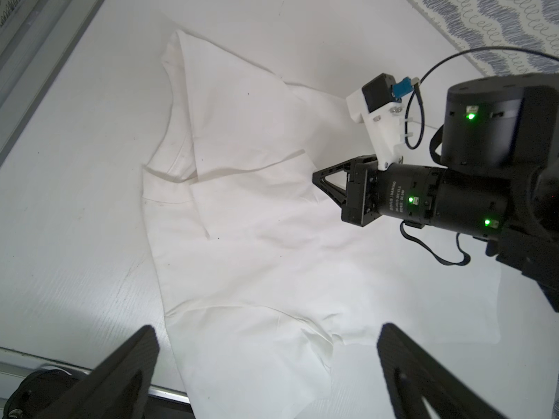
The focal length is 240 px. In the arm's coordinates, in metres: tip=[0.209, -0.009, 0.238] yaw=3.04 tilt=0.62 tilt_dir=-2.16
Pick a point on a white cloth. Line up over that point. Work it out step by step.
White cloth: pixel (278, 281)
Where the gripper would land: (214, 256)
Offset right in the picture ≈ 0.090 m
Offset up in the picture ≈ -0.037 m
Picture right, in the arm's axes = (cos(yaw), sin(yaw)) = (cos(3.04), sin(3.04)) = (-0.995, 0.101)
Picture up, in the arm's axes = (-sin(yaw), cos(yaw)) = (-0.101, -0.995)
Move = offset right · picture right + offset up · picture up = 0.090 · (-0.995, 0.101) + (-0.037) · (-0.101, -0.995) = (-0.086, 0.046) m
New position = tip + move = (0.209, -0.009) + (-0.086, 0.046) = (0.123, 0.037) m
Length of the move = √((-0.086)² + 0.046²) = 0.098 m
Lined up before the move (within 0.02 m)? 0.098 ≥ 0.02, so no
